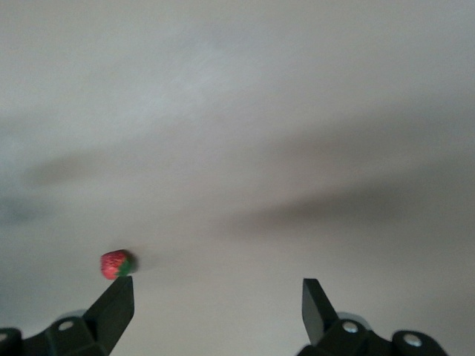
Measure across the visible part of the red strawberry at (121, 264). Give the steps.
Real size ≈ 3.5 cm
Endpoints: (101, 264), (133, 264)
Size in the image = 133 - 101 = 32 px
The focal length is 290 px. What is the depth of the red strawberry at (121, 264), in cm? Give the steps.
Distance = focal length · real size / size in the image = 290 · 3.5 / 32 = 31.7 cm
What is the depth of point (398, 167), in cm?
27.9
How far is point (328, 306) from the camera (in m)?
0.118
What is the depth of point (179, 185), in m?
0.311
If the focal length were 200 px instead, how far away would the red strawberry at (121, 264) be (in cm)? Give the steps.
Distance = focal length · real size / size in the image = 200 · 3.5 / 32 = 21.9 cm
